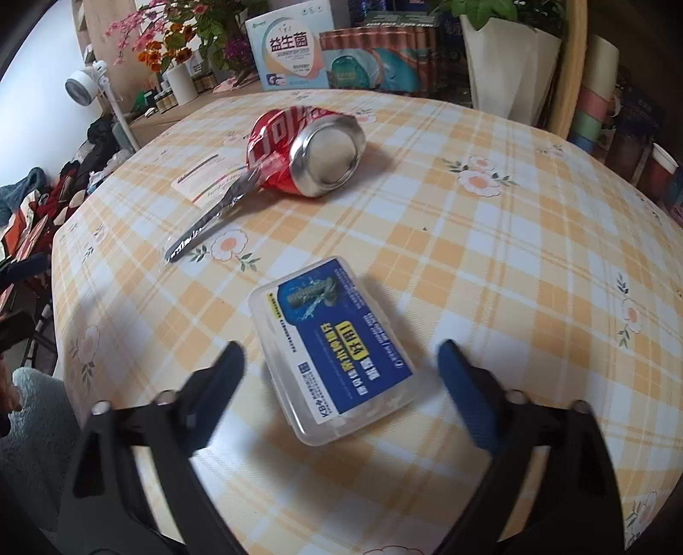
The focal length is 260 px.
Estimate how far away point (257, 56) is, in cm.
50.4
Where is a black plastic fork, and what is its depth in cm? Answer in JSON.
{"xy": [213, 217], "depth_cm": 18.9}
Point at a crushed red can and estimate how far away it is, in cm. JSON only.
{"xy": [305, 149], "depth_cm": 16.2}
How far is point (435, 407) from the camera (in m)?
0.107
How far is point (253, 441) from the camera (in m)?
0.105
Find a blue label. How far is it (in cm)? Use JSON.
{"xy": [337, 348], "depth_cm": 10.2}
